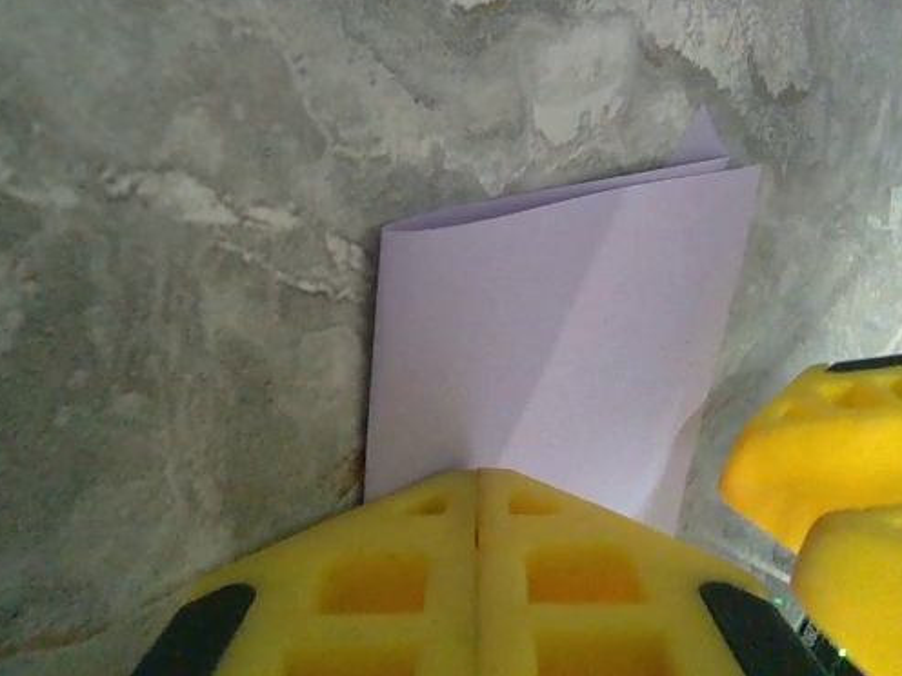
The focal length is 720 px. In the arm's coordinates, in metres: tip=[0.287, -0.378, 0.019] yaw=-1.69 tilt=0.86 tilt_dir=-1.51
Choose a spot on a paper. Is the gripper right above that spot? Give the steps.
Paper: at (551, 322)
Spot straight below the gripper: (455, 501)
Offset right in the image ≈ 0.019 m
Offset up in the image ≈ 0.020 m
Image right, in the arm's axes = (cos(yaw), sin(yaw)) = (cos(-1.69), sin(-1.69)) = (-0.119, -0.993)
Image up, in the arm's axes = (-sin(yaw), cos(yaw)) = (0.993, -0.119)
Move = offset right × image right + offset up × image up = 0.019 × (-0.119, -0.993) + 0.020 × (0.993, -0.119) = (0.018, -0.021) m
New position = tip + move = (0.287, -0.378) + (0.018, -0.021) = (0.305, -0.399) m
Distance to move = √(0.018² + (-0.021)²) = 0.028 m
Lined up (within 0.02 m)? 0.028 ≥ 0.02, so no
